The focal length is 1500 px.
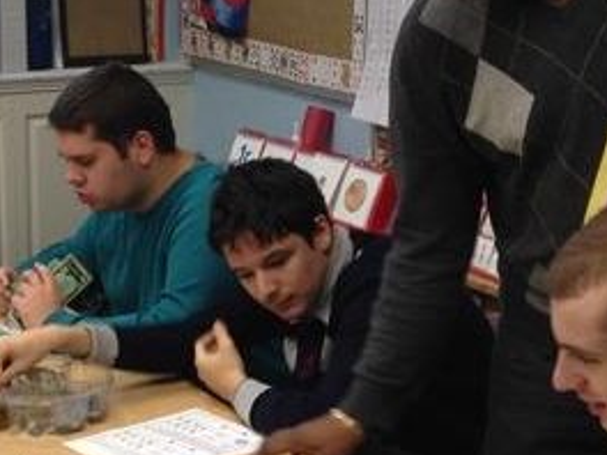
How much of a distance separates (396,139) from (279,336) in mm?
660

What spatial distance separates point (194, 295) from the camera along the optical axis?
2.73 m

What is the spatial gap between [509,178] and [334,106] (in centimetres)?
242

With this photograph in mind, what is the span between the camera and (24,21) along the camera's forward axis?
5011mm

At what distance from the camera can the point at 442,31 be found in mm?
2055

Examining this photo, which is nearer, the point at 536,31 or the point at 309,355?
the point at 536,31

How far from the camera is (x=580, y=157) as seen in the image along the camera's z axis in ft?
6.38

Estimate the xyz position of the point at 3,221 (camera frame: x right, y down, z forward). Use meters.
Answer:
(-1.04, -0.02, 5.15)

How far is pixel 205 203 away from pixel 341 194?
139cm

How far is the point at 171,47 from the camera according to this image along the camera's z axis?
5315 mm

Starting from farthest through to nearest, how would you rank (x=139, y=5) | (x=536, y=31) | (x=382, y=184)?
(x=139, y=5) > (x=382, y=184) > (x=536, y=31)

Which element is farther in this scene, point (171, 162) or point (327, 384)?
point (171, 162)

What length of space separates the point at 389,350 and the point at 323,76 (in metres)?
2.39

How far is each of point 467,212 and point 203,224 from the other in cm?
78

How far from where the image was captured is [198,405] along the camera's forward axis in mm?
2476

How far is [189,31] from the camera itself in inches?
206

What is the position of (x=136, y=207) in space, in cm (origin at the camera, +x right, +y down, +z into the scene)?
(-33, -4, 296)

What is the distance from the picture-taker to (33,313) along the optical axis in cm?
285

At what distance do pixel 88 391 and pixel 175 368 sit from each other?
271 millimetres

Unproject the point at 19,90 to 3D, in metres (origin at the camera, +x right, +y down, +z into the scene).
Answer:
(-0.96, -0.46, 5.03)

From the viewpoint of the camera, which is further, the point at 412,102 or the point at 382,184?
the point at 382,184

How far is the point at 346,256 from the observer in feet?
8.32

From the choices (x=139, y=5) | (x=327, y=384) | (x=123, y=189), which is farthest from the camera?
(x=139, y=5)
